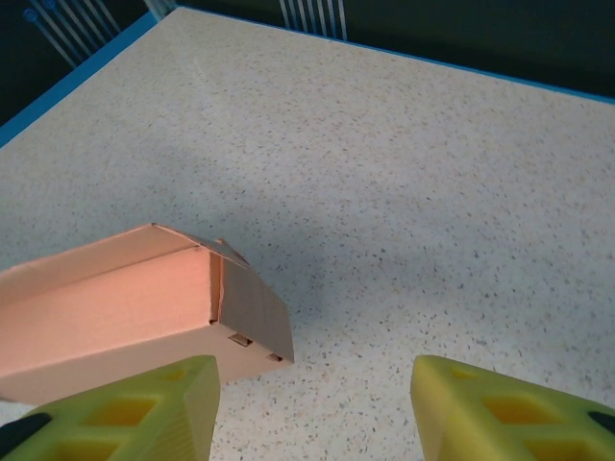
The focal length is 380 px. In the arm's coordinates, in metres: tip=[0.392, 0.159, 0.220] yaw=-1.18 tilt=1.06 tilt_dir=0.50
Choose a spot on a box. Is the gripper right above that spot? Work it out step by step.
Box: at (150, 297)
Going straight down, the gripper lands at: (371, 445)
Offset right in the picture ≈ -0.080 m
Offset up in the picture ≈ 0.046 m
Picture right, in the arm's axes = (cos(yaw), sin(yaw)) = (cos(-1.18), sin(-1.18)) = (0.381, -0.925)
Picture up, in the arm's axes = (-sin(yaw), cos(yaw)) = (0.925, 0.381)
Move = offset right × picture right + offset up × picture up = -0.080 × (0.381, -0.925) + 0.046 × (0.925, 0.381) = (0.012, 0.092) m
Goal = tip + move = (0.392, 0.159) + (0.012, 0.092) = (0.404, 0.251) m
Distance to move = √(0.012² + 0.092²) = 0.093 m
Lined up (within 0.02 m)? 0.093 ≥ 0.02, so no
